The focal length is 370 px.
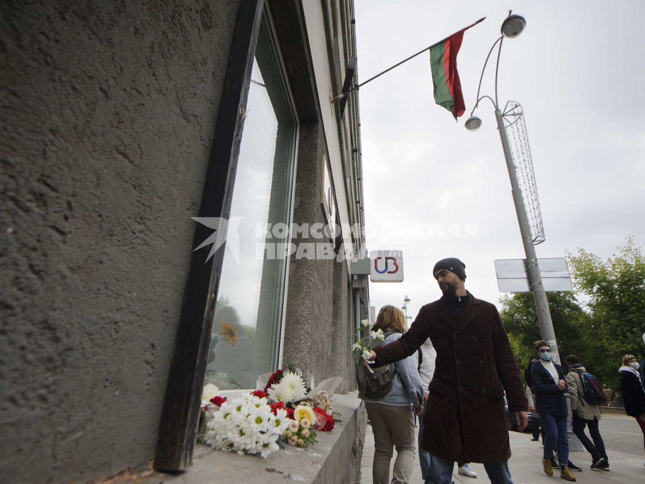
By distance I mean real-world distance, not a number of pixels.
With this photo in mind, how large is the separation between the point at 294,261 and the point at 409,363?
65.7 inches

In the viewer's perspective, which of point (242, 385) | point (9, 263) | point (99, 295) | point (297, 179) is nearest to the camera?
point (9, 263)

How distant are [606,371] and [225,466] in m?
32.6

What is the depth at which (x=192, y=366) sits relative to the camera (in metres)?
1.04

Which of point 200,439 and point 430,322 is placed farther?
point 430,322

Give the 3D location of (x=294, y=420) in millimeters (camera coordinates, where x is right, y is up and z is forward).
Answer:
(-125, -821, 1706)

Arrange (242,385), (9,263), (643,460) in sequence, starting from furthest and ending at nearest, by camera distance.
(643,460) > (242,385) > (9,263)

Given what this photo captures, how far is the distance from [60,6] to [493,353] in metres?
2.96

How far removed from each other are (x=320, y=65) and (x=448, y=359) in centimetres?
301

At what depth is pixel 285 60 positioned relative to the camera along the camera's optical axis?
2.92 m

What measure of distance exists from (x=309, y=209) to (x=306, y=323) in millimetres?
931

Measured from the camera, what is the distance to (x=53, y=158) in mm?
710

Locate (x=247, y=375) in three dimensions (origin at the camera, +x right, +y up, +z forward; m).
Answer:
(-0.44, -0.77, 2.16)

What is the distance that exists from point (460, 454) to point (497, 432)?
29 centimetres

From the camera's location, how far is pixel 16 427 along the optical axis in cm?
64

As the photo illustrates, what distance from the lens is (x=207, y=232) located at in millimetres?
1151

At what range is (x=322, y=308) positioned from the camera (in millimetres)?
3414

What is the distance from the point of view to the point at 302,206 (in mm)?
3106

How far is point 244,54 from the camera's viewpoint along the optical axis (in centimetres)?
144

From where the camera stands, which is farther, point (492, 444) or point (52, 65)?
point (492, 444)

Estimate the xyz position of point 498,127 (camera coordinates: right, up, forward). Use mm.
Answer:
(3807, 2455, 7870)

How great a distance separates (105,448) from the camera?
83cm

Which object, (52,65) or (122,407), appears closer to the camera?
(52,65)
